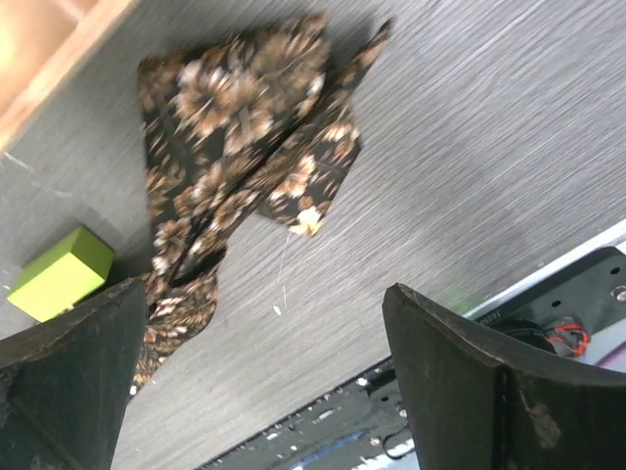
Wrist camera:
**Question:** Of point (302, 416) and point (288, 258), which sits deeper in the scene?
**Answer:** point (302, 416)

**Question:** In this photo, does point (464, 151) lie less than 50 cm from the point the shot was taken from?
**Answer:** Yes.

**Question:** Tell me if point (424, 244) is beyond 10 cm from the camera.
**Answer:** Yes.

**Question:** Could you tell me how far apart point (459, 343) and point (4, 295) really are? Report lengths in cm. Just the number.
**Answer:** 25.8

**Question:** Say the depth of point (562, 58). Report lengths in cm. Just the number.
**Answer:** 21.7

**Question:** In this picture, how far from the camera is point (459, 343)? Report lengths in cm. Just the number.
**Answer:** 9.4

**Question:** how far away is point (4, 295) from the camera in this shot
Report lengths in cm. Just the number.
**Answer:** 23.5

